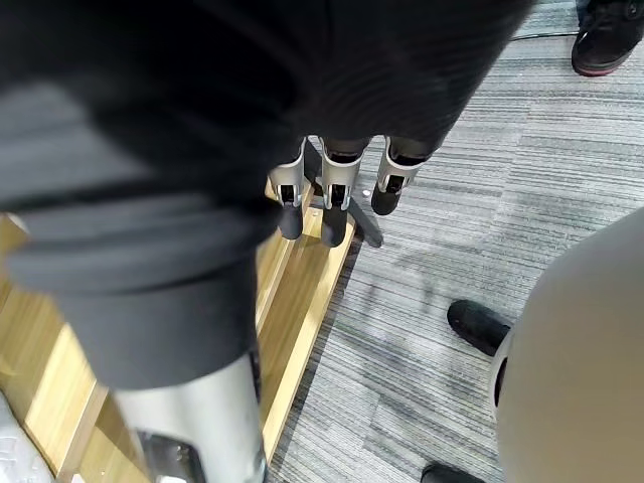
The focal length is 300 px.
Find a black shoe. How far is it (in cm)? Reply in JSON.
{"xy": [473, 321], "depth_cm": 50.4}
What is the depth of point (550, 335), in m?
0.154
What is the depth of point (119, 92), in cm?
3.6
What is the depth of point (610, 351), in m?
0.120
